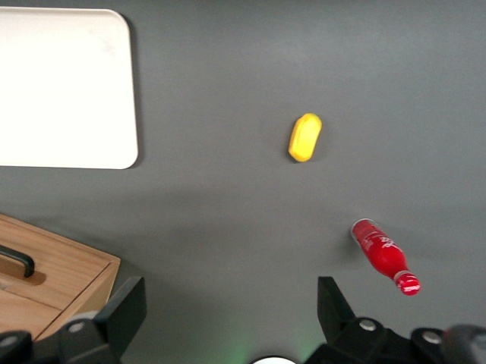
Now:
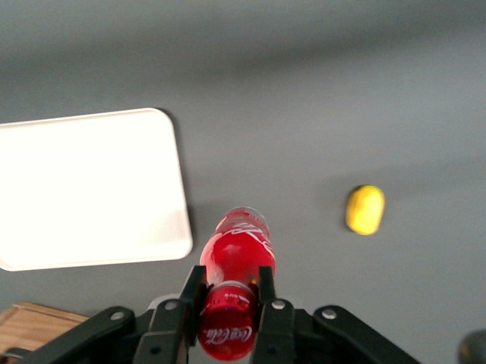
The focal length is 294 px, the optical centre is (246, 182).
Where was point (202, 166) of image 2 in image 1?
[155, 77]
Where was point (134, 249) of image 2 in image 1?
[80, 156]
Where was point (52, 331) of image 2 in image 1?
out of view
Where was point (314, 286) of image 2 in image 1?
[252, 214]
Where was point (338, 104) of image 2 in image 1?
[289, 31]
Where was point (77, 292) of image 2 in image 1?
[19, 195]
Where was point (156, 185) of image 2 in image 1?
[108, 91]
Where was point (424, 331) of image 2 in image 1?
[353, 272]
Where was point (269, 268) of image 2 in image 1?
on the gripper
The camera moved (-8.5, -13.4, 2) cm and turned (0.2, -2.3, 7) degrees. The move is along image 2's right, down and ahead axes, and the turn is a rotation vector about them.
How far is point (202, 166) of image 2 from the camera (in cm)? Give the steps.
Match in image 1: (155, 77)
Lens distortion: small
Without the rotation = (155, 77) rotated by (-0.2, 2.3, -7) degrees = (156, 90)
Shift in y = 90 − 166 = -76 px
Pixels from centre = 90 − 182 = -92 px
Depth = (focal length × move down − pixels from centre × move ahead) / shift = (294 × (-13.4) − (-92) × 2) / (-76) = (-3939.6 − (-184)) / (-76) = -3755.6 / (-76) = 49.4 cm
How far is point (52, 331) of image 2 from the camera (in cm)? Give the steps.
Match in image 1: out of view, so can't triangulate
Estimated depth ≈ 52.9 cm
